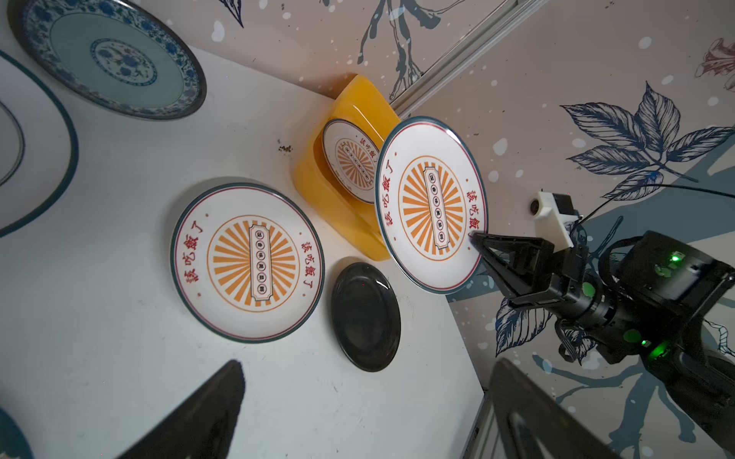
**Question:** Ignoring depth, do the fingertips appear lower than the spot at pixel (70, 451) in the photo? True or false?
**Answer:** False.

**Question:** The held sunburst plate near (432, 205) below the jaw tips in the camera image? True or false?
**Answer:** False.

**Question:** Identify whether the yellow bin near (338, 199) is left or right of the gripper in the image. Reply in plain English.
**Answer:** Should be left.

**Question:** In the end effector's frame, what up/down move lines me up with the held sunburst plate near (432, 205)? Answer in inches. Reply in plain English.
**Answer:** Move the gripper 1.0 inches down.

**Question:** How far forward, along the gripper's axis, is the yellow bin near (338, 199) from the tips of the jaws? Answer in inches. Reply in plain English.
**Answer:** Looks like 10.9 inches.

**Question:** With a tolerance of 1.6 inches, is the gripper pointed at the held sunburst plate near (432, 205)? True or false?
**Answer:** False

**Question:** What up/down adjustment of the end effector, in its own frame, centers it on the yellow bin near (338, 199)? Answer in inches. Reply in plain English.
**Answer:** Shift 1.8 inches down.

